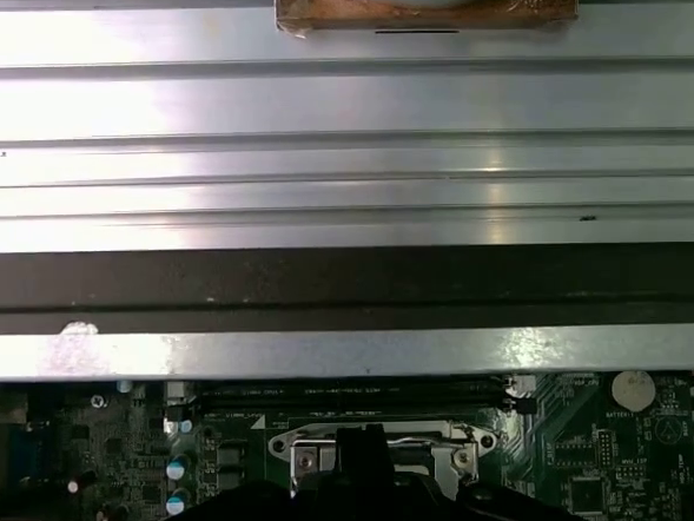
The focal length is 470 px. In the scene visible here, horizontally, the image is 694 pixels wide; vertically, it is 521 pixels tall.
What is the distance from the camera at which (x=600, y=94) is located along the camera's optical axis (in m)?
0.255

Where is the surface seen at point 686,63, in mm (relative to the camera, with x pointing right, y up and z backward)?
(184, 107, -257)

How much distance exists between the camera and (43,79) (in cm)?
24.2

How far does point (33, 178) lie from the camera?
9.54 inches

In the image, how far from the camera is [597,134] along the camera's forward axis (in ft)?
0.840

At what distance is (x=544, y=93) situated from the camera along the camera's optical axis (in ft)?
0.832

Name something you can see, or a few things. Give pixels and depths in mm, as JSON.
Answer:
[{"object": "case wall", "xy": [337, 284], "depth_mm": 66}]

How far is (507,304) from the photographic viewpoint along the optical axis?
2.64 inches

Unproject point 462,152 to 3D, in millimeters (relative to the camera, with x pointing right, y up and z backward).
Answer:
(62, 58, -253)

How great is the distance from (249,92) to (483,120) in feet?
0.412

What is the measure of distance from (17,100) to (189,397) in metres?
0.184

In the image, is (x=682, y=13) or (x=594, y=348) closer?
(x=594, y=348)

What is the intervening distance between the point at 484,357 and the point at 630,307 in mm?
22

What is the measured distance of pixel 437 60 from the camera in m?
0.251

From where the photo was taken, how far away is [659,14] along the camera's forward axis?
25.7cm

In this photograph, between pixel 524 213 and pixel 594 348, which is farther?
pixel 524 213

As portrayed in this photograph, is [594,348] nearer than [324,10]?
Yes

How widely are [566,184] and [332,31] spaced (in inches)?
5.90
